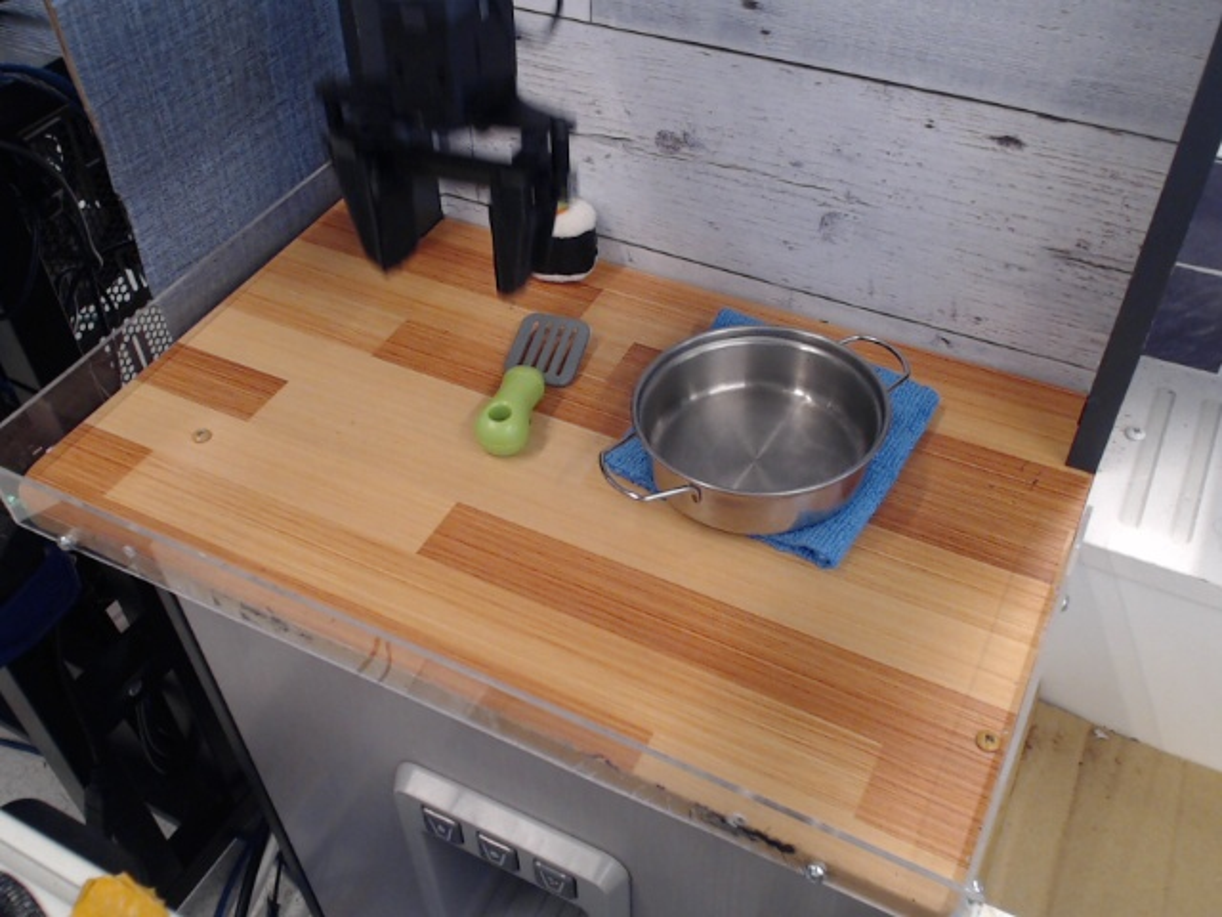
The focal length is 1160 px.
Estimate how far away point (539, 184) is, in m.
0.412
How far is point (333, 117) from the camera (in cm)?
43.2
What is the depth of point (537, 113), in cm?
40.9
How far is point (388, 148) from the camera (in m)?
0.432
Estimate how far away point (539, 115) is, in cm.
40.7
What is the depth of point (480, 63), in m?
0.406
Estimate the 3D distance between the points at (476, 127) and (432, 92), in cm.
1.9
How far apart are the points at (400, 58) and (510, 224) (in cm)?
6.7
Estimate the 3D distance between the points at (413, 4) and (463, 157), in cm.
6.3
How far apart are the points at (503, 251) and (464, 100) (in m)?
0.054
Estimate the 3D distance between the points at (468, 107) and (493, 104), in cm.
1.4
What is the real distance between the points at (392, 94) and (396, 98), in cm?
0.2
